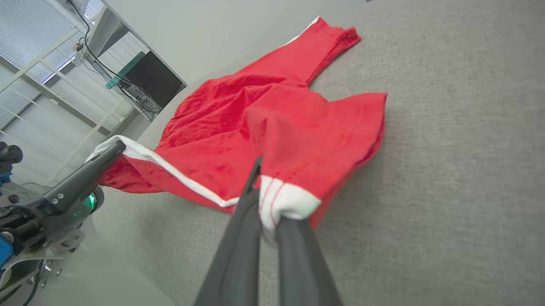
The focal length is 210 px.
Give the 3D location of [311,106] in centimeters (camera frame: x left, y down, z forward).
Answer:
(-3.6, -3.9, 18.2)

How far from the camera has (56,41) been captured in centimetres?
258.3

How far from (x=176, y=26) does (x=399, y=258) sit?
1110 mm

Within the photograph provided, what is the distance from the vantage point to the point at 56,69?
2656mm

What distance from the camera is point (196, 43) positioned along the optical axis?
945 mm

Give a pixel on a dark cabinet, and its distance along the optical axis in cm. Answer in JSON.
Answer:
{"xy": [153, 76], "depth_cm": 229.5}

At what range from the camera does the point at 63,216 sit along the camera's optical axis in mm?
191

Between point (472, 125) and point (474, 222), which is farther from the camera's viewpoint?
point (472, 125)

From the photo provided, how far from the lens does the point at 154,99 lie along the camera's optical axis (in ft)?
7.46

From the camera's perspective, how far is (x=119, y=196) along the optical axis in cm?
41.3

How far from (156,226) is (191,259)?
0.10 meters

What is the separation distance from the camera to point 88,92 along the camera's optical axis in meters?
2.95

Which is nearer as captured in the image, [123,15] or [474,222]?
[474,222]

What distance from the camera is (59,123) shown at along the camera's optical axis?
276.4cm

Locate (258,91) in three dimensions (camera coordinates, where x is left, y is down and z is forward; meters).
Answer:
(0.014, -0.068, 0.239)

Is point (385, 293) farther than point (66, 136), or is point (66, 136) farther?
point (66, 136)

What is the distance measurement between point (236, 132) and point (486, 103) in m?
0.22

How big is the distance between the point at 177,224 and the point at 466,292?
26.1cm
